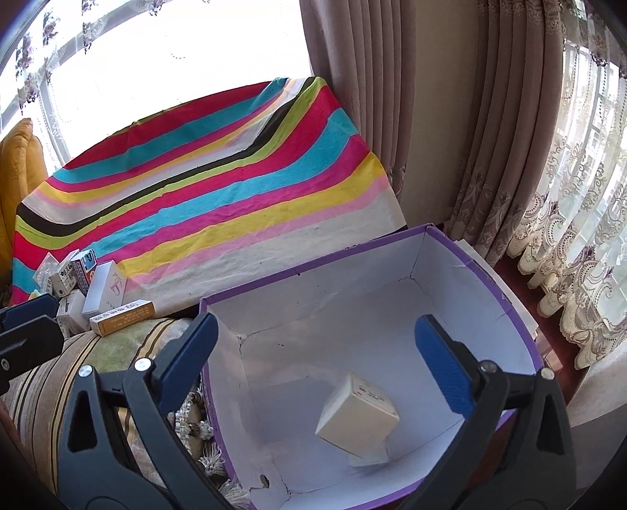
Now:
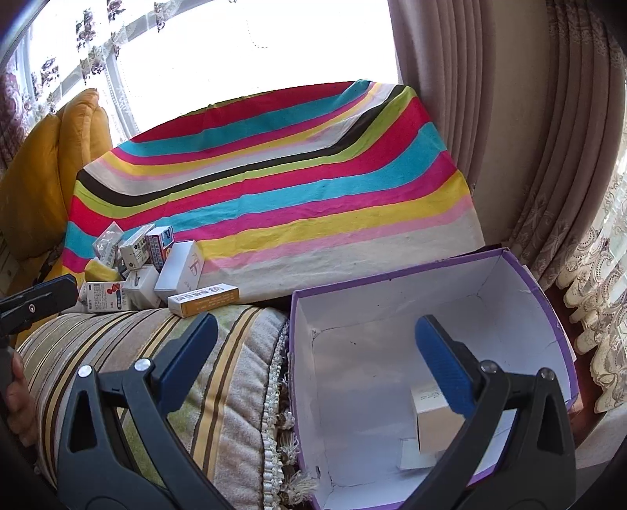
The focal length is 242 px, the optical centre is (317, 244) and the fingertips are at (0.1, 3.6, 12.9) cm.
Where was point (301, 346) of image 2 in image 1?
[220, 354]
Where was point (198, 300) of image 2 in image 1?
[112, 318]
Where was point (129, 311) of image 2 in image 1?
[67, 338]
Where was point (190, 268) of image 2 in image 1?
[111, 288]
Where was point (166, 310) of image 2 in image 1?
[91, 331]
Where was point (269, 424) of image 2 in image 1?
[183, 434]
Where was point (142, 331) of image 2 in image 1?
[70, 354]
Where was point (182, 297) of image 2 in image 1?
[100, 317]
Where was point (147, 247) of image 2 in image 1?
[73, 273]
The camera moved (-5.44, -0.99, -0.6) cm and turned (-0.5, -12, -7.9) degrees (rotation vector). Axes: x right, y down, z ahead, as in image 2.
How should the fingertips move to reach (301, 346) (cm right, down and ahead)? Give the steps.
Same point in image 1: (220, 354)
Lens distortion: too large to triangulate
Depth by eye ≈ 25.5 cm
Right of the camera ≈ -1.8 cm
Down from the camera ≈ 11.6 cm
From the fingertips = (right, down, depth) - fingertips = (-1.8, 11.6, 25.5) - (0.1, 3.6, 12.9) = (-1.9, 8.0, 12.6) cm
Would closing now pinch that exact spot? no
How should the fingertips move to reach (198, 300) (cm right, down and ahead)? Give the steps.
Same point in image 1: (112, 318)
Lens distortion: too large to triangulate
Depth by eye ≈ 21.4 cm
Right of the camera ≈ -11.8 cm
Down from the camera ≈ 5.6 cm
From the fingertips = (right, down, depth) - fingertips = (-11.8, 5.6, 21.4) - (0.1, 3.6, 12.9) = (-11.9, 2.0, 8.5) cm
Would closing now pinch that exact spot? no
